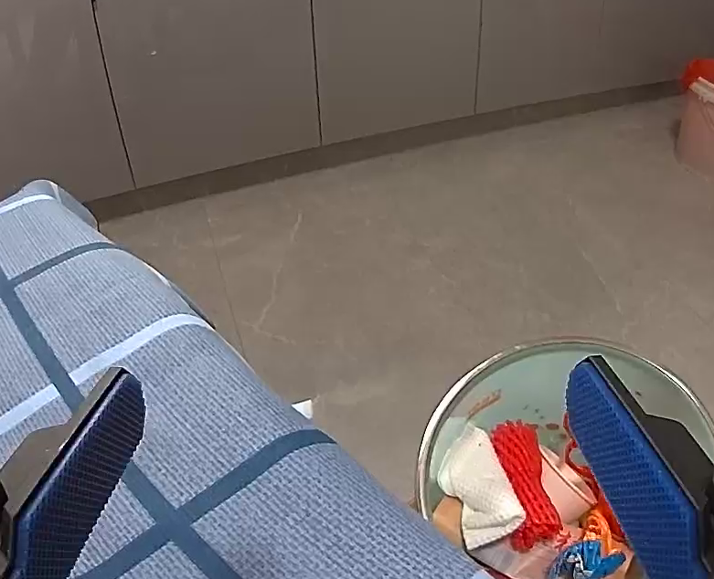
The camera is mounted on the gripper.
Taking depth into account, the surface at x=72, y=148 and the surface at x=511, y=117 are 107.7 centimetres apart.
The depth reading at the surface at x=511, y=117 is 140.2 centimetres.
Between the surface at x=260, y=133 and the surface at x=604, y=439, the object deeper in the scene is the surface at x=260, y=133.
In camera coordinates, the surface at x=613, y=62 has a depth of 139.4 centimetres.
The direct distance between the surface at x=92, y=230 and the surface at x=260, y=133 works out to 83.7 centimetres.
